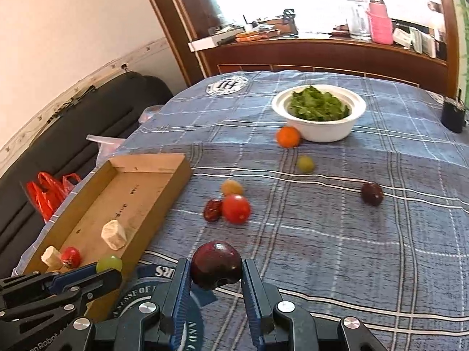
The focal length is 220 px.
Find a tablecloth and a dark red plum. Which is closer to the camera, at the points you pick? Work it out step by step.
Tablecloth: at (352, 248), depth ≈ 18.7 cm
Dark red plum: at (217, 270), depth ≈ 11.3 cm
Depths: 11.3 < 18.7
Closer: dark red plum
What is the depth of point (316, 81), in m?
0.443
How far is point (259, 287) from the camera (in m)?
0.094
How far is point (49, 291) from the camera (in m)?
0.141
